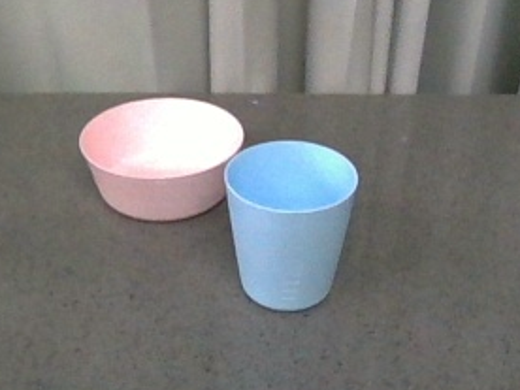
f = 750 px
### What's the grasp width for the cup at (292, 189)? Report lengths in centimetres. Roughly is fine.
~6 cm

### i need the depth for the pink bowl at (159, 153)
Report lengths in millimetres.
~609 mm

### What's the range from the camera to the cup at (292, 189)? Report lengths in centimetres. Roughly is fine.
~48 cm

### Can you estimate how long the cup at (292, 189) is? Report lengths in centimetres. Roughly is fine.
~10 cm

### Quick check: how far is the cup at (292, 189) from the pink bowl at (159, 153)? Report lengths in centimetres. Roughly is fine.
~17 cm

